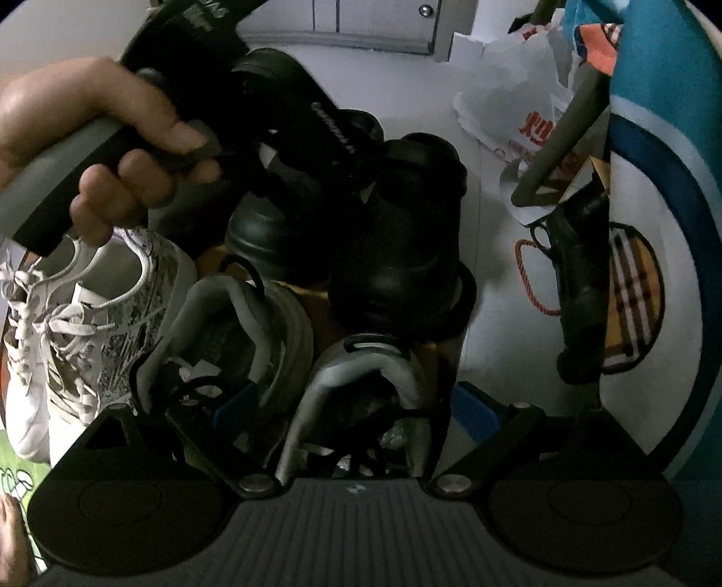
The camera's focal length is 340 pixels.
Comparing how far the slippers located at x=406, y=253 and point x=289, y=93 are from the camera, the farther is the slippers located at x=406, y=253.
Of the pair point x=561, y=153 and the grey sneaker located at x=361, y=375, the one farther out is point x=561, y=153.
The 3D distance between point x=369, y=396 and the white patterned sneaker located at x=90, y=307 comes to 21.3 cm.
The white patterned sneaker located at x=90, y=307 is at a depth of 19.1 cm.
